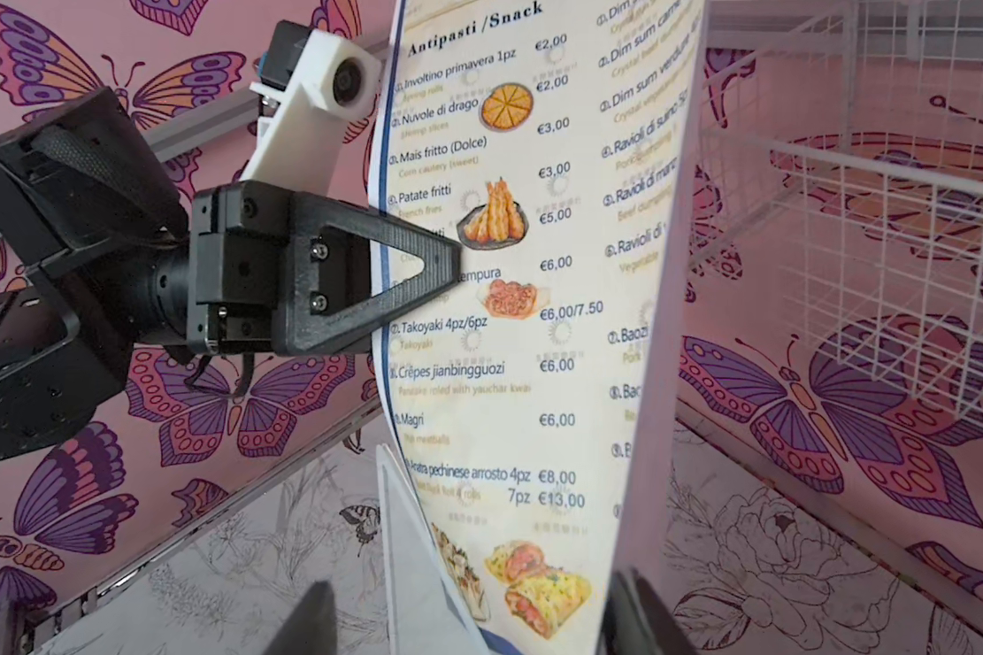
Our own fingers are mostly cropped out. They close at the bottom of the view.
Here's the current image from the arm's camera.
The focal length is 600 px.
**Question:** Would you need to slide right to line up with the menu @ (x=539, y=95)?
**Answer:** Yep

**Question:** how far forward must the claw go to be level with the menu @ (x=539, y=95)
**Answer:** About 18.2 cm along the axis.

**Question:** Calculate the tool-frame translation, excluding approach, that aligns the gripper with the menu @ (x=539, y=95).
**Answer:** Shift 2.4 cm right and 4.1 cm up.

